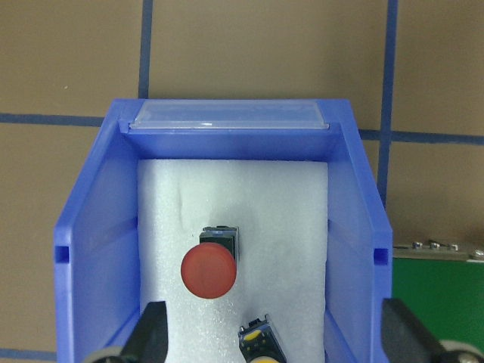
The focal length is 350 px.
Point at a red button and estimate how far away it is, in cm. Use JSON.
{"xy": [209, 268], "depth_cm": 23.9}
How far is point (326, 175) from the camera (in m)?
0.313
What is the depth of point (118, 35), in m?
0.341
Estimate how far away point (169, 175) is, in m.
0.315
